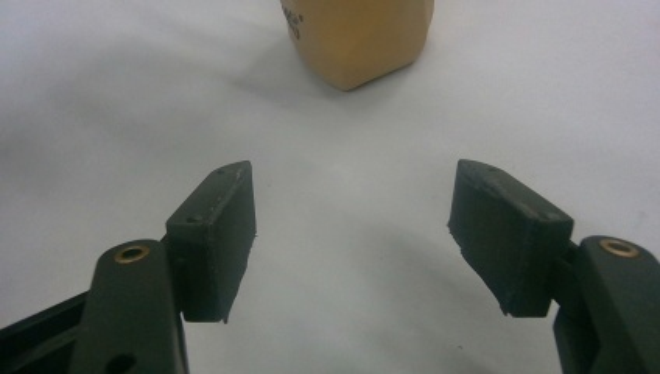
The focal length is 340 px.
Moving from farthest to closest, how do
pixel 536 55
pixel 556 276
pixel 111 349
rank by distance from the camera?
pixel 536 55 > pixel 556 276 > pixel 111 349

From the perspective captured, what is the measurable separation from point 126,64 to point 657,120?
28.7cm

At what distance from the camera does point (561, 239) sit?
69 millimetres

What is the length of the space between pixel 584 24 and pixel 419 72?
3.52 inches

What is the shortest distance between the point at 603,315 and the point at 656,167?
0.369 ft

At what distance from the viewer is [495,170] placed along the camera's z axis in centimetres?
9.0

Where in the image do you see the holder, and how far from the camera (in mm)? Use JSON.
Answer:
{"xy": [361, 39], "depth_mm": 148}

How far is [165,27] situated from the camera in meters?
0.238

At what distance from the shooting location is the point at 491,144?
0.481ft

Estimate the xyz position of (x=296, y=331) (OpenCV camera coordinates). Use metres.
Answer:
(-0.012, 0.051, 0.120)

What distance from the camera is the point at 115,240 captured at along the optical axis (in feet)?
0.500

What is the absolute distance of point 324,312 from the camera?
12.2cm

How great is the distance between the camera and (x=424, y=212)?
13.5cm

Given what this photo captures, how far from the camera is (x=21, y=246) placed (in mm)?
159

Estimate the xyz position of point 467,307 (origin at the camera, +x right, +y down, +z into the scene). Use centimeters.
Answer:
(4.7, 4.1, 11.5)

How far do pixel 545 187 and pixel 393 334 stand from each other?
82mm

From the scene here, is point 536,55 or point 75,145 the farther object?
point 75,145

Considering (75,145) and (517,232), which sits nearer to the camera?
(517,232)
